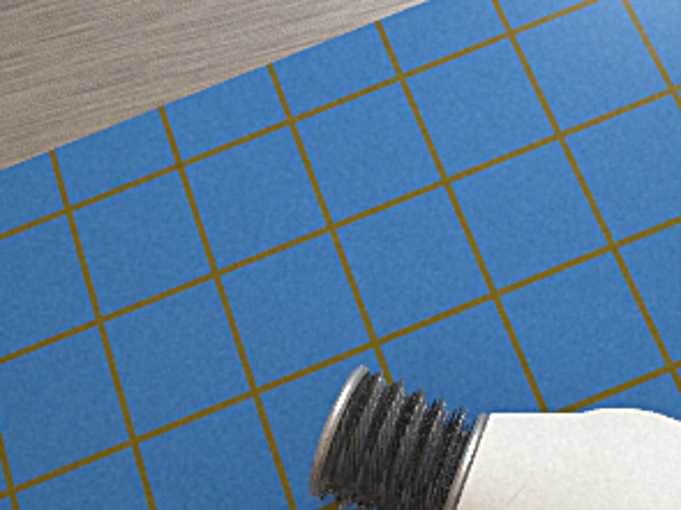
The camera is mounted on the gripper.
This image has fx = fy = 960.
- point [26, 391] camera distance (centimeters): 21.7
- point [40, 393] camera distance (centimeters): 21.6
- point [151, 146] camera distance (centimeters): 22.5
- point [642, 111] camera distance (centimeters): 20.9
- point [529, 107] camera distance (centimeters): 21.4
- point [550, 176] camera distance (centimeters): 20.9
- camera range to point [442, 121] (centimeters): 21.6
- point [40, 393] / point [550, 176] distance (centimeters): 12.2
